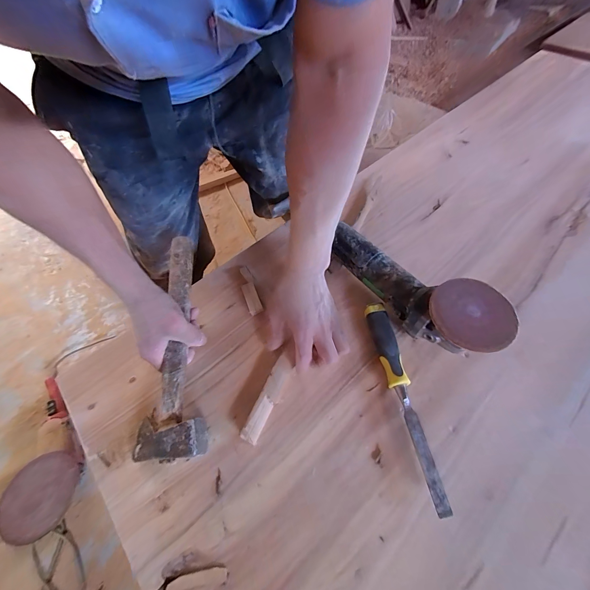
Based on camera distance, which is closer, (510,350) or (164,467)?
(164,467)

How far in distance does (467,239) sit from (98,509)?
111.5 cm

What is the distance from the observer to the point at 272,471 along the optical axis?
13.99 inches

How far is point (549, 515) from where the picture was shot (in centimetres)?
31.5

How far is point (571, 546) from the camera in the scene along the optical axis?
300mm

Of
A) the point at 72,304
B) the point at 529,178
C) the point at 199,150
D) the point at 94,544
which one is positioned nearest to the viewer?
the point at 199,150

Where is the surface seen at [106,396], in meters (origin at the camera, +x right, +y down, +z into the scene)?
(-0.274, 0.147, 0.425)

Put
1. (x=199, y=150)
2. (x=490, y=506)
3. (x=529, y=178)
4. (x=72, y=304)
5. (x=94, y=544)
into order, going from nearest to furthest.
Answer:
(x=490, y=506)
(x=199, y=150)
(x=529, y=178)
(x=94, y=544)
(x=72, y=304)

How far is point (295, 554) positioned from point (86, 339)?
1.09 metres

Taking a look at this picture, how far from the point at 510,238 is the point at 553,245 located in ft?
0.22

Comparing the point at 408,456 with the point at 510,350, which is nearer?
the point at 408,456

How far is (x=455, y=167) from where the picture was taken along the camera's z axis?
2.153ft

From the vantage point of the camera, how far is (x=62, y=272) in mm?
1281

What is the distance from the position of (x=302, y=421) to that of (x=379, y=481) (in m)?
0.11

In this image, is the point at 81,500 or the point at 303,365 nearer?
the point at 303,365

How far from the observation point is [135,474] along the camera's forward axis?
364mm

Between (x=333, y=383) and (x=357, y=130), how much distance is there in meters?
0.31

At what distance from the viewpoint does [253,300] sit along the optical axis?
472mm

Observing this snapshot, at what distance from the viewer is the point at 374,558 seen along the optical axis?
306mm

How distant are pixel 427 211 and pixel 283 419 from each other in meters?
0.48

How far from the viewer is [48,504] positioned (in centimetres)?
67.1

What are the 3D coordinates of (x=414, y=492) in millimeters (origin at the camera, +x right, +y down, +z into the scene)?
(136, 226, 335)

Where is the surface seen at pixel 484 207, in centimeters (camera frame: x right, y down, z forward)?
(38.1, -17.5, 58.8)
